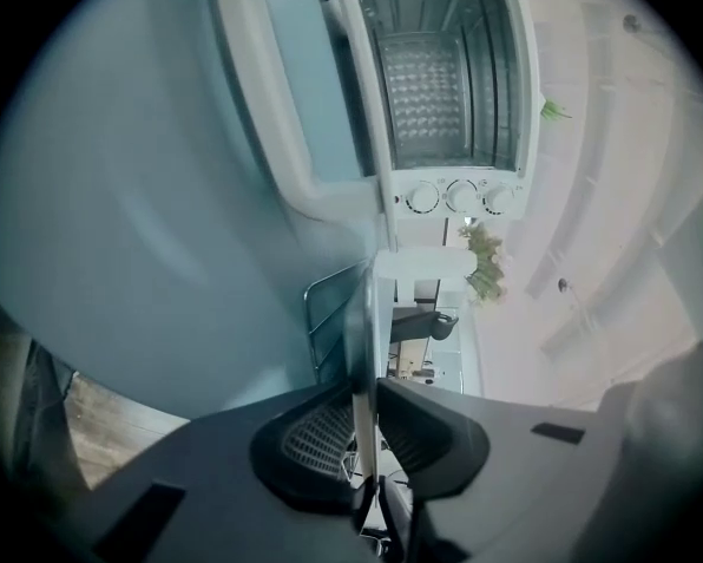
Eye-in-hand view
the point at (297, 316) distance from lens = 0.13 m
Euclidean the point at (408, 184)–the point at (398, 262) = 0.15 m
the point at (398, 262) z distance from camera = 0.35 m
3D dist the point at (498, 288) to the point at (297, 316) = 0.39 m
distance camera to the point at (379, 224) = 0.40 m
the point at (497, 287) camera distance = 0.31 m
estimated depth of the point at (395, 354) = 1.58 m
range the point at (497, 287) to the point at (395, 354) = 1.45 m
